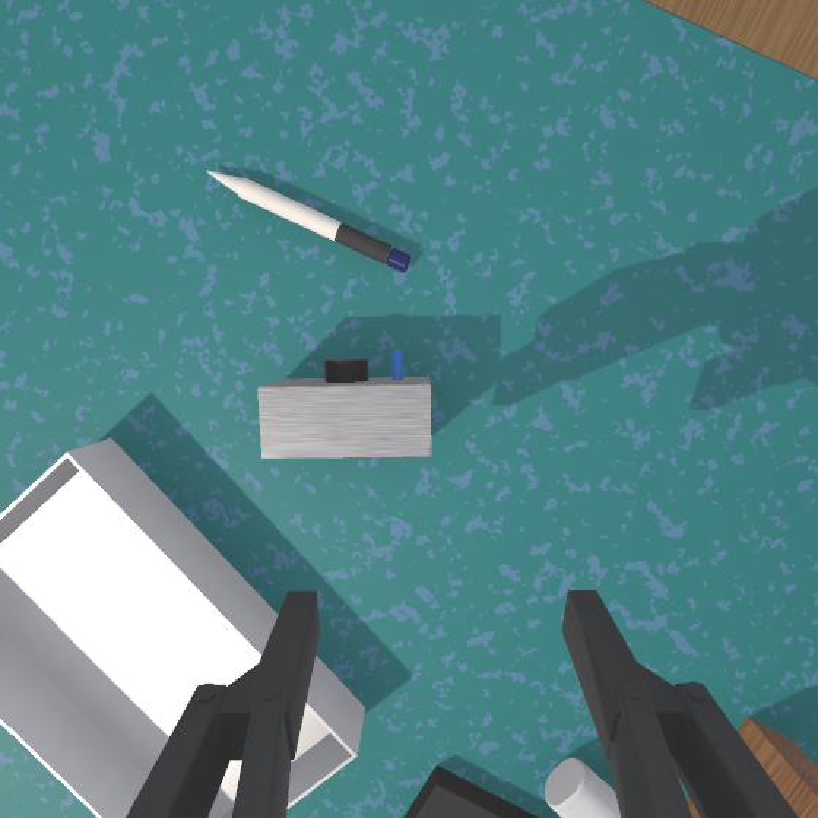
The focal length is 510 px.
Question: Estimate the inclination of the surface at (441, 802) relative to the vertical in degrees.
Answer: 90°

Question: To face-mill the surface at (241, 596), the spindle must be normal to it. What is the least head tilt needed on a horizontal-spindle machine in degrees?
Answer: 0°

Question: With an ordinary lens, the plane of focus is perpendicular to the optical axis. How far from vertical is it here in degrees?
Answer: 82°

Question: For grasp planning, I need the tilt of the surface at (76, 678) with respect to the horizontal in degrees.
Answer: 0°

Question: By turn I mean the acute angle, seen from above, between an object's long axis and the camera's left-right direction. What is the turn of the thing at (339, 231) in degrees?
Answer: 24°

